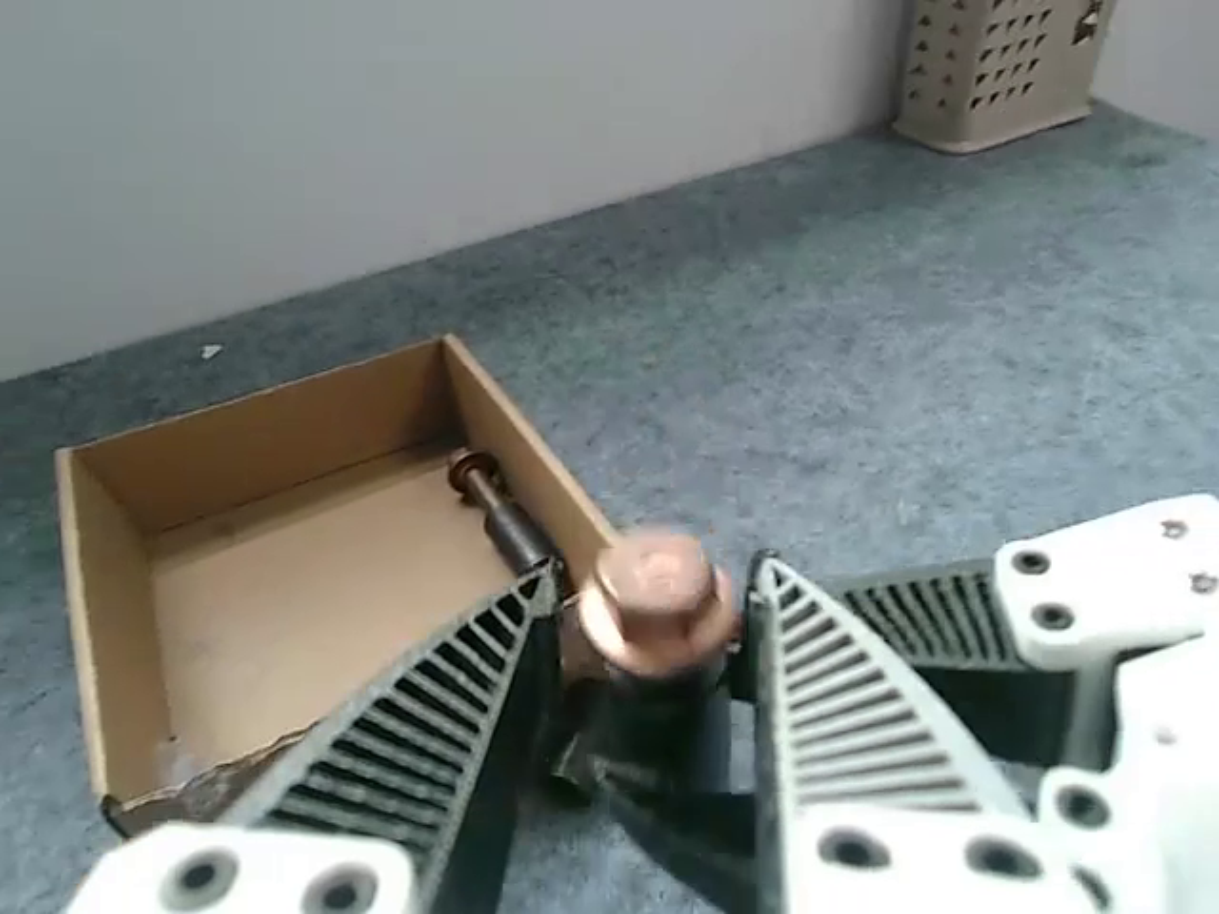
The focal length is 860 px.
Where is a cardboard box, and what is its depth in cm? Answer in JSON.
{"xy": [263, 543], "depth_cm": 33.9}
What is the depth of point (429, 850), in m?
0.080
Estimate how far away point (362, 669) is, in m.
0.294
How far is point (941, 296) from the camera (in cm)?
46.3
